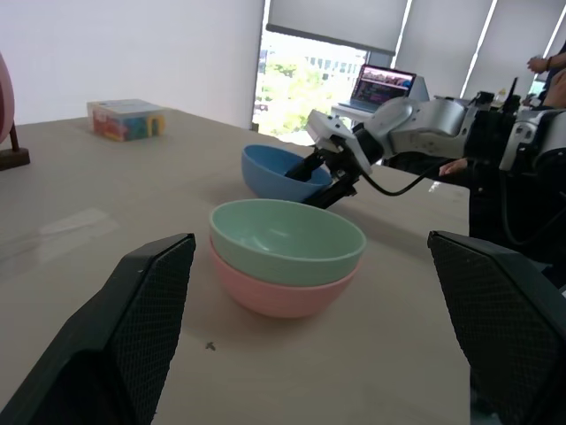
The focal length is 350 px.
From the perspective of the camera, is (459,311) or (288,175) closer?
(459,311)

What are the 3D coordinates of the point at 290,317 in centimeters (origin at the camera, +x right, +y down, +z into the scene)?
(0.6, 8.2, 27.7)

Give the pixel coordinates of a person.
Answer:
[548,71]

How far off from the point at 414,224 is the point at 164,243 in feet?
1.494

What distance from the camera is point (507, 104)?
1.250 ft

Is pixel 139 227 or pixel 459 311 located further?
pixel 139 227

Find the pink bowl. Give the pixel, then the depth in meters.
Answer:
(274, 297), 0.261 meters

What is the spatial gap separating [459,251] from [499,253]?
0.010 metres

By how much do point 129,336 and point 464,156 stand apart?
1.379 feet

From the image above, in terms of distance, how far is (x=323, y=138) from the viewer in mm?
425

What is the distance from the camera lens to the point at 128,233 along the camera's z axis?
381mm

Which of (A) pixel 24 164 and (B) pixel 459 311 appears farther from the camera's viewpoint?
(A) pixel 24 164

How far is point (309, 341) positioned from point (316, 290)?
4.4 cm

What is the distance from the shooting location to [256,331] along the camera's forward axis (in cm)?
27.4

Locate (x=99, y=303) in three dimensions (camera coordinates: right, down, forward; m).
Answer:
(-0.034, 0.017, 0.064)

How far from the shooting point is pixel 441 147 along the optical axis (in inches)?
15.98

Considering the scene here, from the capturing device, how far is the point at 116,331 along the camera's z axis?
5.9 cm

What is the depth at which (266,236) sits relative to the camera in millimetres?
367

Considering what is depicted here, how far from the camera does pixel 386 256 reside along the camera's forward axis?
400mm
